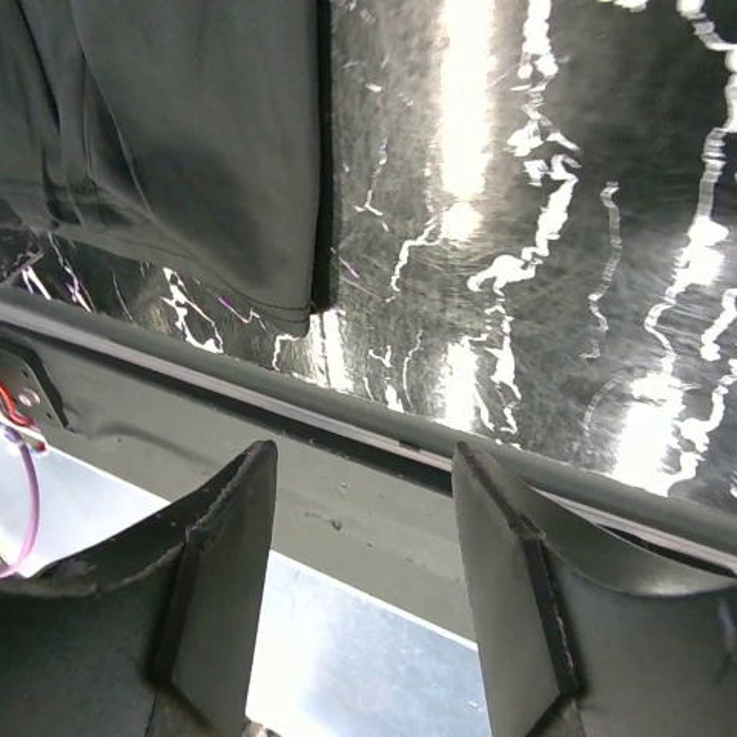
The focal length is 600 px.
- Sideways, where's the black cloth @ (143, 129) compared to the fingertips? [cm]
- From here, 8.5 cm to the left.
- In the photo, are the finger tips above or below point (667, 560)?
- In the photo, the finger tips are above point (667, 560).
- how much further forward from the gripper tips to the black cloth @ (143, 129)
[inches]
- 5.5 in forward.
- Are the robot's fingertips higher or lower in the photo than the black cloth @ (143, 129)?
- In the photo, the robot's fingertips appear lower than the black cloth @ (143, 129).
